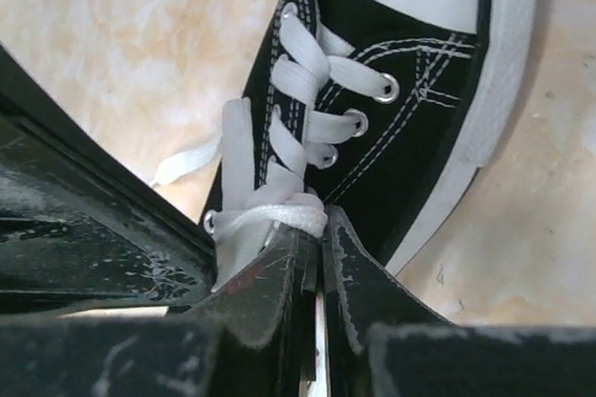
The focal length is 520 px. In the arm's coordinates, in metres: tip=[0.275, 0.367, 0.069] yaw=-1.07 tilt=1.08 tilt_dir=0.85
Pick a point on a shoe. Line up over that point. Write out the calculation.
Shoe: pixel (363, 126)
Going straight down, the gripper lands at: (398, 213)
Gap right in the picture ≈ 0.002 m
Gap up in the picture ≈ 0.029 m
Picture right, in the arm's axes = (cos(yaw), sin(yaw)) = (cos(-1.07), sin(-1.07)) = (0.480, -0.877)
Picture up, in the arm's axes = (-sin(yaw), cos(yaw)) = (0.877, 0.480)
Move = gap right * picture right + gap up * picture up = 0.002 * (0.480, -0.877) + 0.029 * (0.877, 0.480) = (0.026, 0.012) m
Goal = tip + move = (0.275, 0.367) + (0.026, 0.012) = (0.301, 0.379) m
Length of the move = sqrt(0.026^2 + 0.012^2) = 0.029 m
Already lined up (within 0.02 m)? 0.029 >= 0.02, so no
